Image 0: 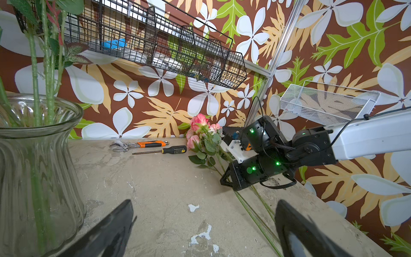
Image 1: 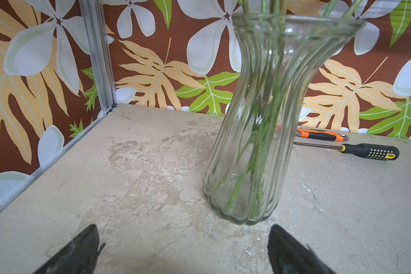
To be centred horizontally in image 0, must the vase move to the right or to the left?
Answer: right
